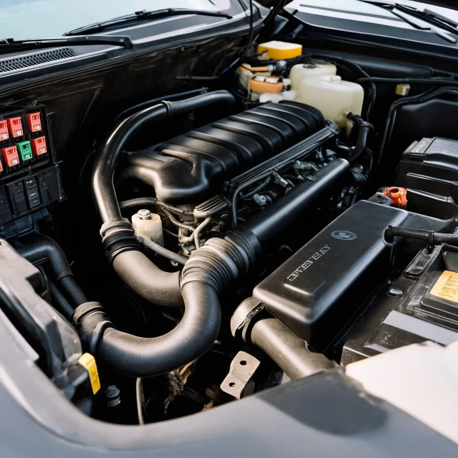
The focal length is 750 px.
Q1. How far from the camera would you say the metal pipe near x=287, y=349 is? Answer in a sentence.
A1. The metal pipe near x=287, y=349 lies at roughly 4.0 feet from the camera.

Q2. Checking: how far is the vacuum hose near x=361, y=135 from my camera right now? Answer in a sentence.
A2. In camera coordinates, the vacuum hose near x=361, y=135 has a depth of 6.6 feet.

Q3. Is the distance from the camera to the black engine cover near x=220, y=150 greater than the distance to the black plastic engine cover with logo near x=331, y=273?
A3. yes

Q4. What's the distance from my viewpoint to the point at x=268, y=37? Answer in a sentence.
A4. The camera sees the point at x=268, y=37 at a depth of 7.7 feet.

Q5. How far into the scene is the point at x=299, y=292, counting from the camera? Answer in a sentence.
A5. The estimated depth of the point at x=299, y=292 from the camera is 4.0 feet.

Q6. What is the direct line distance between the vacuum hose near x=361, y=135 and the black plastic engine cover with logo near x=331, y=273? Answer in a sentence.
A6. A straight line from the vacuum hose near x=361, y=135 to the black plastic engine cover with logo near x=331, y=273 would be 2.8 feet long.

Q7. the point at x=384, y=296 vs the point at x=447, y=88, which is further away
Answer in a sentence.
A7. Comparing how far the point at x=384, y=296 and the point at x=447, y=88 are from the camera, the farther is the point at x=447, y=88.

